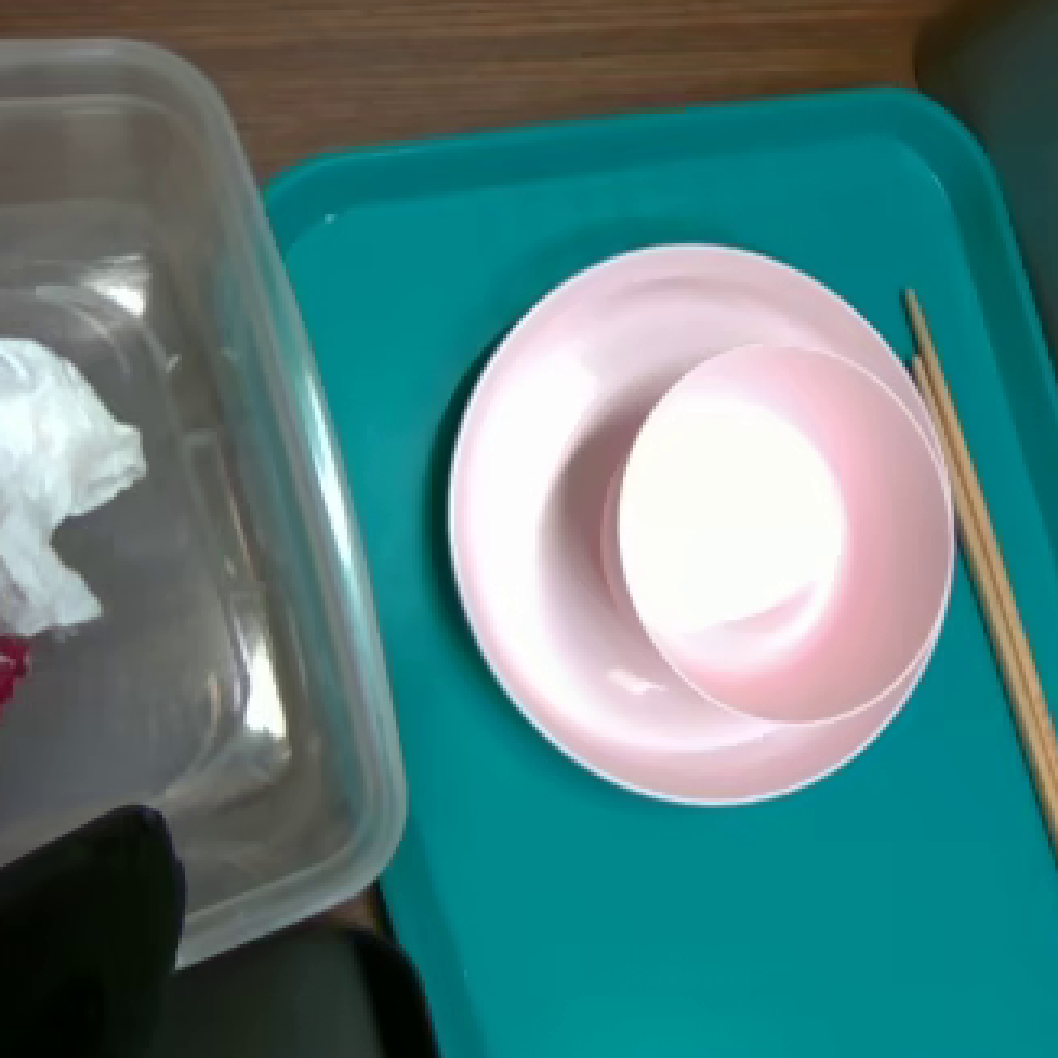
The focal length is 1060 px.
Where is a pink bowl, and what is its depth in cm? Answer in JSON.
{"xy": [783, 478], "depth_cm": 37.7}
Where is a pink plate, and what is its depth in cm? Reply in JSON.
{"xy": [673, 306], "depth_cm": 36.3}
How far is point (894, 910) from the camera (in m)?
0.382
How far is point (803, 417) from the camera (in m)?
0.372
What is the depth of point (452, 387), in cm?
34.2
